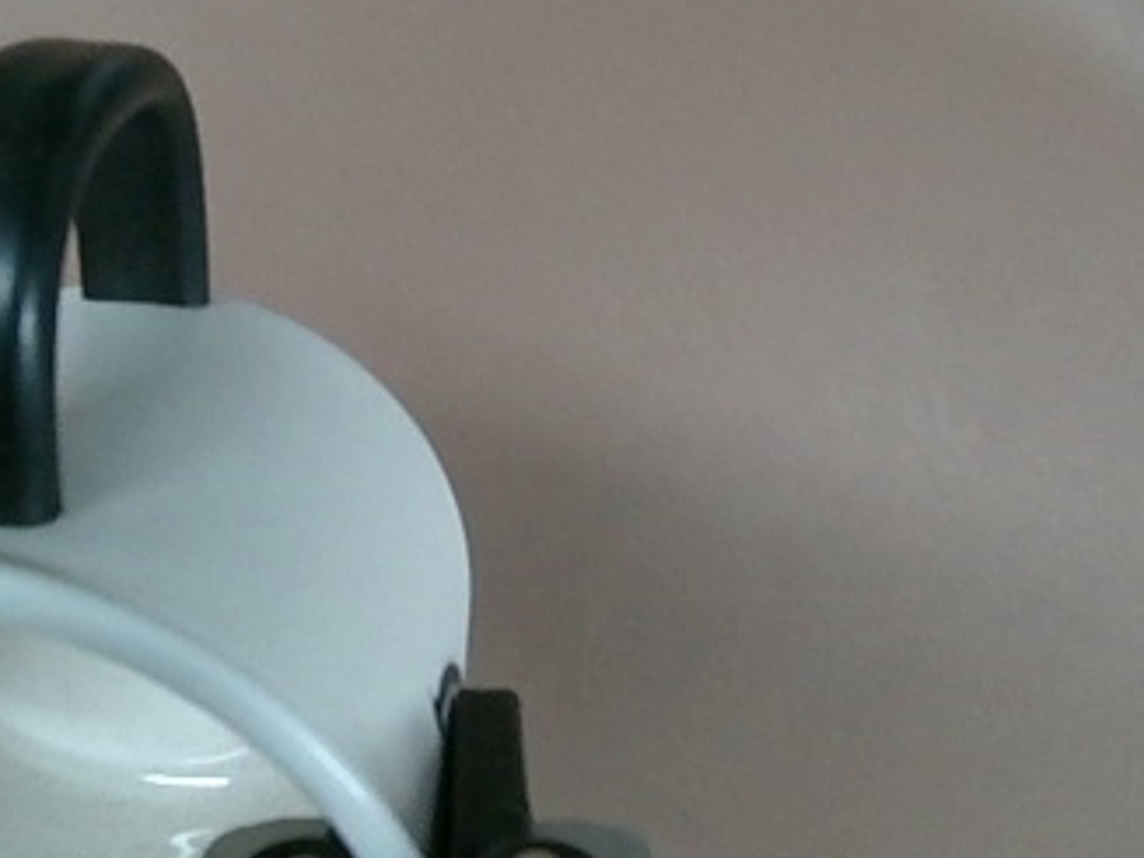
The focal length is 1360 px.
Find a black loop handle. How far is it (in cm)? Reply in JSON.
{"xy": [54, 138], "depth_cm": 11.5}
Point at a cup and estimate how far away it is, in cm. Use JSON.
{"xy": [110, 600], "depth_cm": 10.6}
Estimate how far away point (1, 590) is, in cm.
10.4
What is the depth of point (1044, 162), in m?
0.52
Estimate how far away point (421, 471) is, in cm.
15.7
